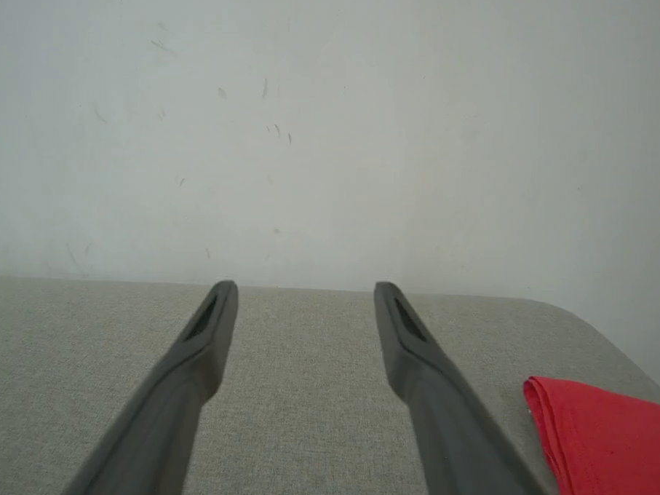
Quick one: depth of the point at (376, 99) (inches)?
The depth is 20.2 in.

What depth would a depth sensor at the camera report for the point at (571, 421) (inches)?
10.9 in from the camera.

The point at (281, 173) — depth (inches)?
22.2 in or so.

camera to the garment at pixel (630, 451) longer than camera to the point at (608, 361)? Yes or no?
No

